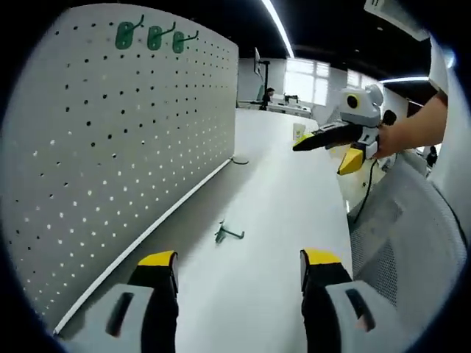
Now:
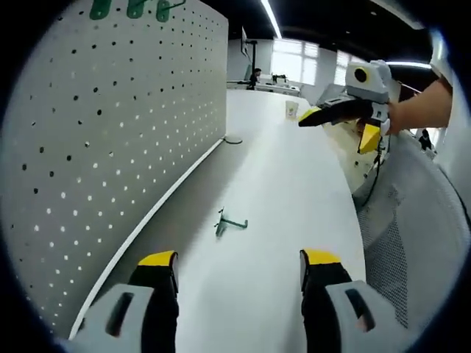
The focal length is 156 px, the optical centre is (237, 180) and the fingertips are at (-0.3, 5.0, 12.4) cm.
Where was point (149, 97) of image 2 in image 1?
[167, 121]
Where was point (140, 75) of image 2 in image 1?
[158, 101]
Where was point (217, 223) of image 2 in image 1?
[217, 232]
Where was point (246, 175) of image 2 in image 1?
[250, 192]
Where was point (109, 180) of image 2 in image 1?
[116, 196]
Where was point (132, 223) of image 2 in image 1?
[133, 235]
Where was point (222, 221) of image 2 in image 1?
[222, 230]
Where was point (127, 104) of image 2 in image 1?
[146, 126]
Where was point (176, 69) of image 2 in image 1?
[190, 96]
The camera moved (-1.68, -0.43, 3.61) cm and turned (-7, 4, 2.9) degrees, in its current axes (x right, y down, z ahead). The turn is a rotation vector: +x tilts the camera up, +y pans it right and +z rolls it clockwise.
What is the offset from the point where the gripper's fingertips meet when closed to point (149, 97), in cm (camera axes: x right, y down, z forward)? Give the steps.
Same point in image 1: (167, 121)
Lens distortion: too large to triangulate
Estimated depth ~ 16.3 cm
Right of the camera ~ -11.8 cm
Down from the camera ~ -11.1 cm
From the fingertips = (right, down, depth) - fingertips = (-11.8, -11.1, 16.3) - (-0.3, 5.0, 12.4) = (-11.5, -16.1, 3.9) cm
Is that point where the fingertips would close? no
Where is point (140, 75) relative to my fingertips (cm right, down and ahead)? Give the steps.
Same point in image 1: (158, 101)
Lens distortion: too large to triangulate
Estimated depth ~ 13.2 cm
Right of the camera ~ -12.1 cm
Down from the camera ~ -13.0 cm
From the fingertips = (right, down, depth) - fingertips = (-12.1, -13.0, 13.2) - (-0.3, 5.0, 12.4) = (-11.8, -18.0, 0.8) cm
Is that point where the fingertips would close? no
